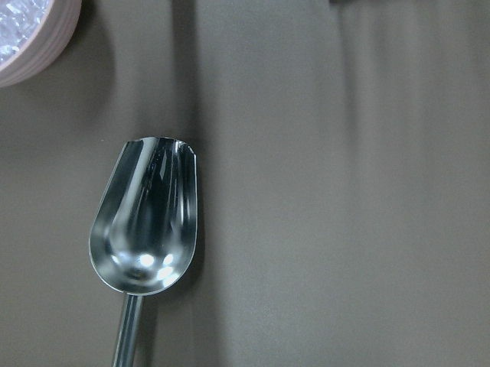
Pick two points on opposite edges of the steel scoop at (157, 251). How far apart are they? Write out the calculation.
Actual size ~ 9.7 cm
Edges: (89, 251), (197, 251)
Size in pixels = 197 - 89 = 108 px
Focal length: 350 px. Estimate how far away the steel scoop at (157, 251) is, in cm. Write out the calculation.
Distance from the camera = focal length * actual size / size in pixels = 350 * 9.7 / 108 = 31.4 cm
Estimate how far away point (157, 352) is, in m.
0.365
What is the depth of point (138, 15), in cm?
34.9
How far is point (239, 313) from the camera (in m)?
0.360
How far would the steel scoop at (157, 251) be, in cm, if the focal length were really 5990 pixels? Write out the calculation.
Distance from the camera = focal length * actual size / size in pixels = 5990 * 9.7 / 108 = 538.0 cm
